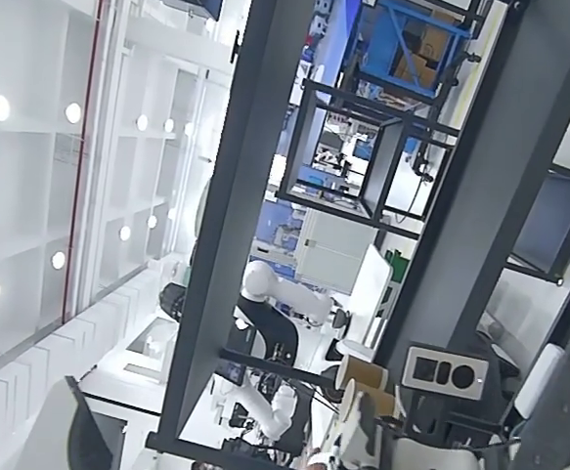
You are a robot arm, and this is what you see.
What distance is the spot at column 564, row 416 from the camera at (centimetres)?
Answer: 7.9
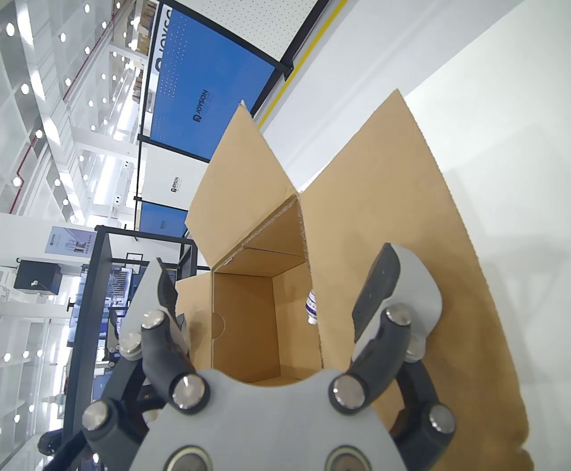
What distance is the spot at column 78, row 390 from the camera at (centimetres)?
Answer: 63.6
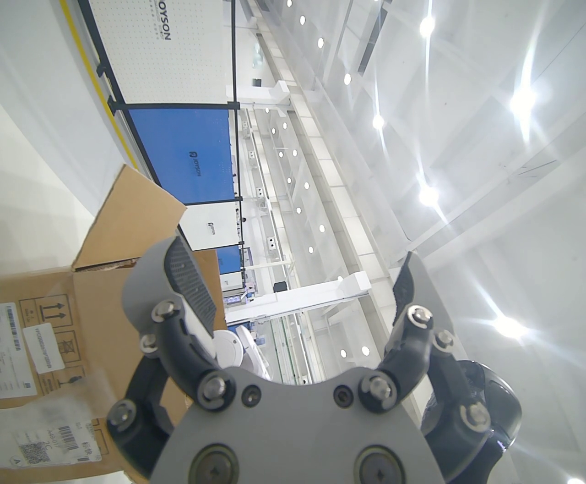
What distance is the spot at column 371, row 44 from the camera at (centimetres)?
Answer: 530.6
